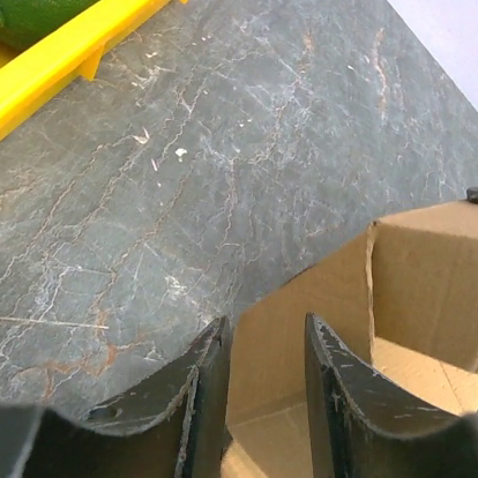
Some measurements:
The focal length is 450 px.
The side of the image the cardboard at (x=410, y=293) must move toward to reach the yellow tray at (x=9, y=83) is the left.
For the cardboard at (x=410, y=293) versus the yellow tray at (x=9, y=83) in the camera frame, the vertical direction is down.
